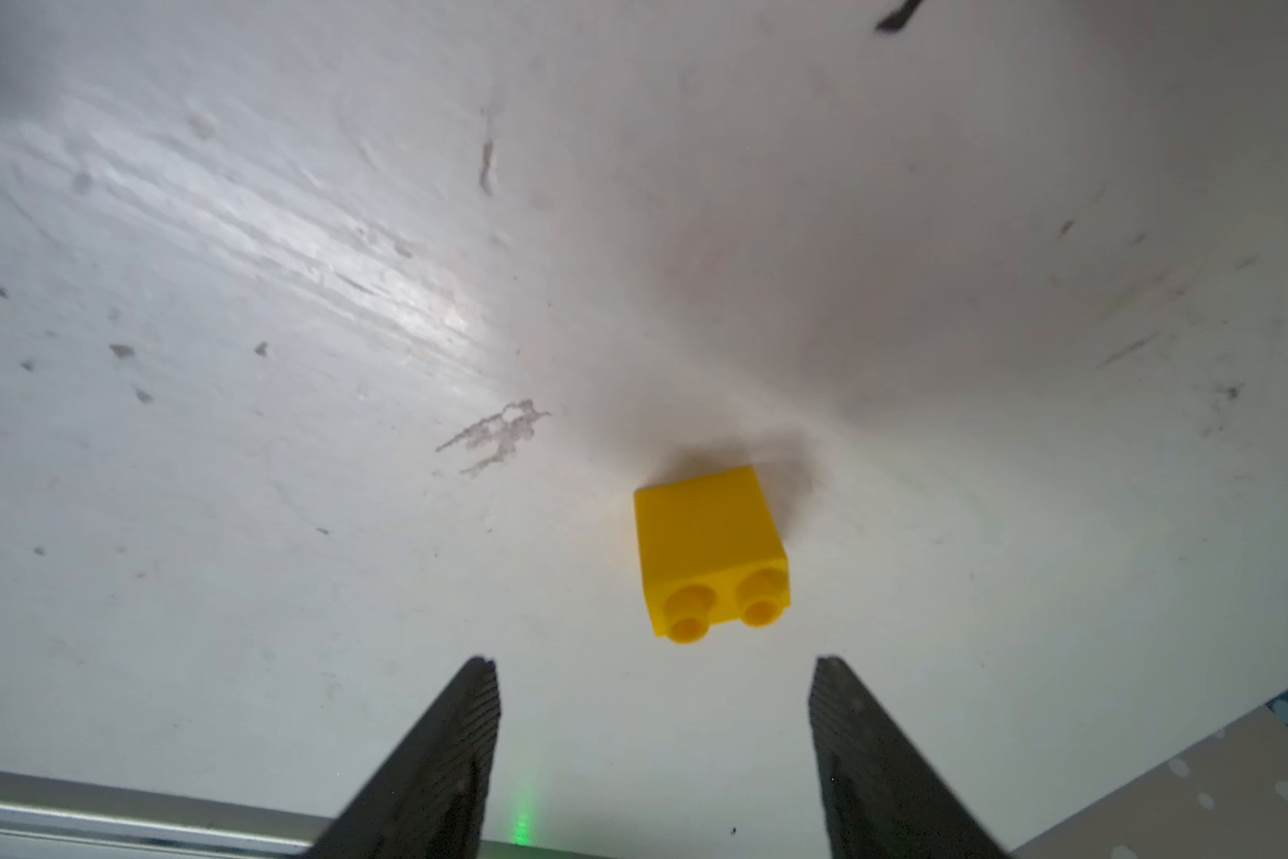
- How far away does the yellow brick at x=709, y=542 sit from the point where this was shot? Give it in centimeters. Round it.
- 12cm
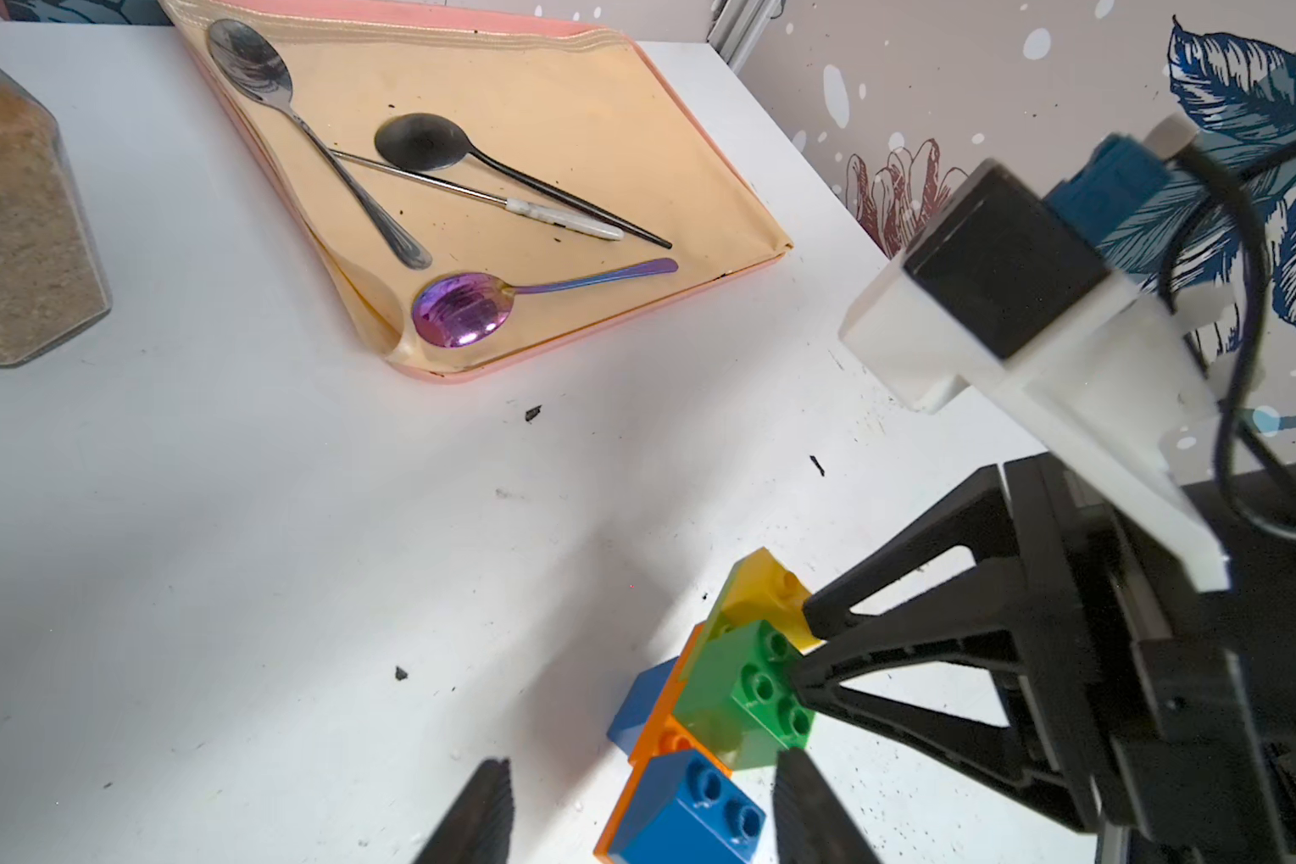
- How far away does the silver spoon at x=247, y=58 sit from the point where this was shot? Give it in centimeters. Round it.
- 31cm
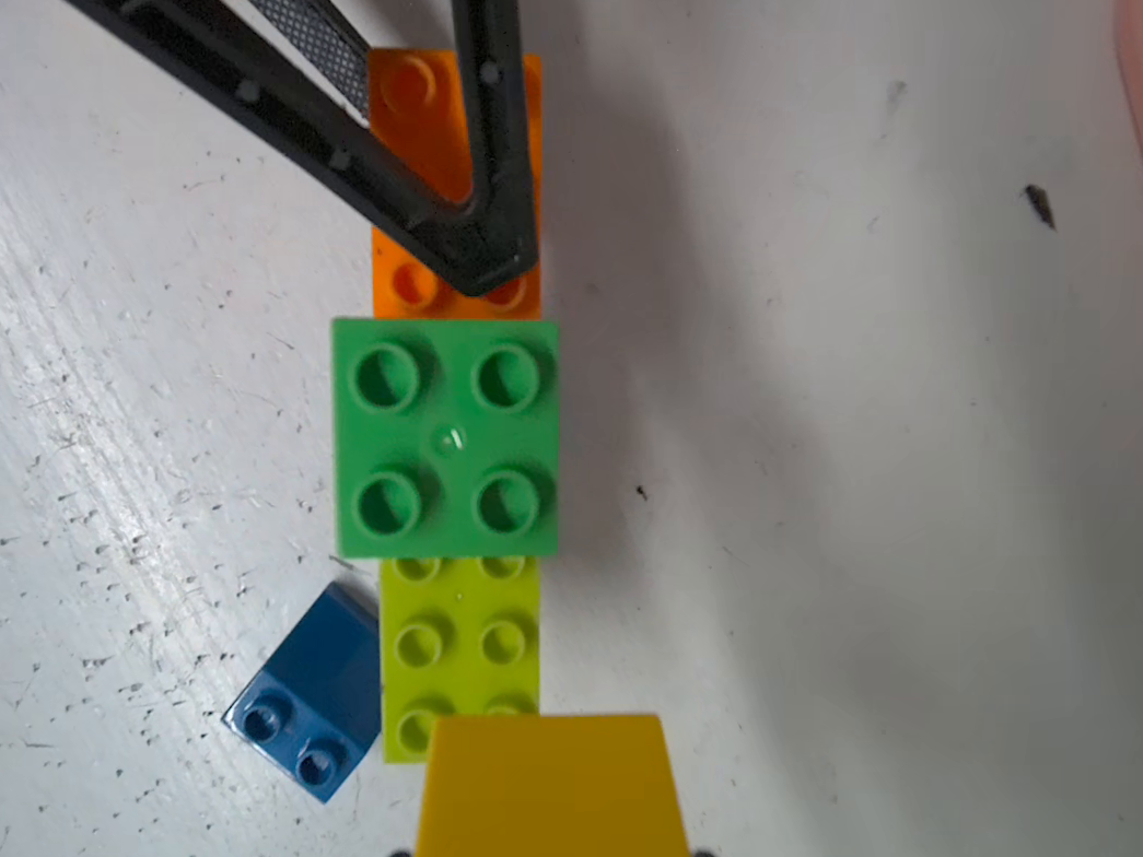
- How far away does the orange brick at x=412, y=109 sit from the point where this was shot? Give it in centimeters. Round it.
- 13cm
